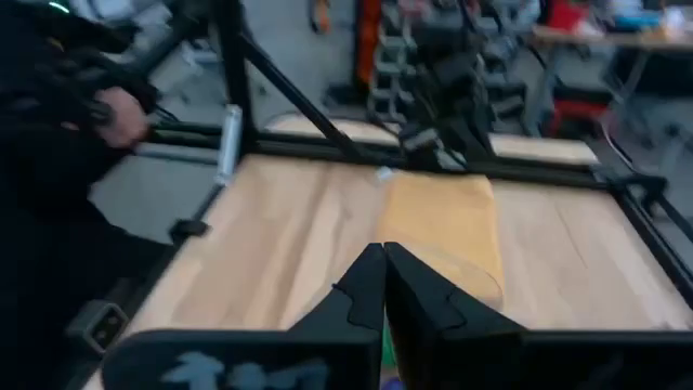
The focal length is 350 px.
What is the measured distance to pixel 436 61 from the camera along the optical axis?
445mm

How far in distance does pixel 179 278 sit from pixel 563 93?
2.608 meters

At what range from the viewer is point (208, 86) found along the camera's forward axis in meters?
2.794

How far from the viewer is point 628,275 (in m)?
0.502

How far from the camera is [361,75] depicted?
2478 mm

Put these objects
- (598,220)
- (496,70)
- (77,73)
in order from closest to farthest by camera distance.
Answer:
(77,73), (598,220), (496,70)

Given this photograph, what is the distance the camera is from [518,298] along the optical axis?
469 mm

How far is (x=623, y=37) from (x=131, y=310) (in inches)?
96.22

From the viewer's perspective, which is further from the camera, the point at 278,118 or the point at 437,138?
the point at 278,118

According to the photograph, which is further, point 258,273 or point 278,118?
point 278,118

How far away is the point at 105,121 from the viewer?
1.891 feet

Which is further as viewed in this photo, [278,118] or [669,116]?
[669,116]

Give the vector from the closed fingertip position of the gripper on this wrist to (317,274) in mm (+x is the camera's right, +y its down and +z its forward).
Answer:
(-53, 91, 384)

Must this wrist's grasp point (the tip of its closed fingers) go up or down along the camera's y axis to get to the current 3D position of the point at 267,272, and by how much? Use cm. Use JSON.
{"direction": "down", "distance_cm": 8.8}

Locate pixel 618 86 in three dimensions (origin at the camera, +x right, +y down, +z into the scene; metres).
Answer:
(1.773, -0.723, 2.270)

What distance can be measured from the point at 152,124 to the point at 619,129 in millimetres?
3035

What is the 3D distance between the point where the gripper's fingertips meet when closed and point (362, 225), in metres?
0.462

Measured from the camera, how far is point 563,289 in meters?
0.482

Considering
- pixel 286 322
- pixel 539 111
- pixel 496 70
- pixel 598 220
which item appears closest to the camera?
pixel 286 322

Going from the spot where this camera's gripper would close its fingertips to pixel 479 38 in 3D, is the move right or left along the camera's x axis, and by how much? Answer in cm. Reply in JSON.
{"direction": "right", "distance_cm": 15.5}

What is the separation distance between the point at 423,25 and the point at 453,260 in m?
0.321

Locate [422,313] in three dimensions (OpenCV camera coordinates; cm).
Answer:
(1.4, 2.2, 6.5)

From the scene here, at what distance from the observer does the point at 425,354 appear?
2.57 inches

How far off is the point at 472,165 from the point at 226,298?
50.2 cm

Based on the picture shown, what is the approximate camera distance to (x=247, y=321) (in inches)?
17.10

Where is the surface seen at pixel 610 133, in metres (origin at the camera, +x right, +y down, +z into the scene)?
(1.874, -0.449, 2.480)

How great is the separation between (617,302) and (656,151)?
8.397 feet
